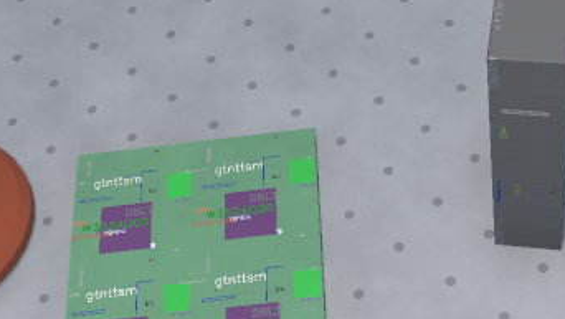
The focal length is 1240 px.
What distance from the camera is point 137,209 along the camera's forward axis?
73.9 centimetres

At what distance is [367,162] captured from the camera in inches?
29.18

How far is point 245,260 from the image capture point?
709 millimetres

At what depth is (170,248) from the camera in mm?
721

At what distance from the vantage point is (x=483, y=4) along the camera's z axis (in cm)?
79.1
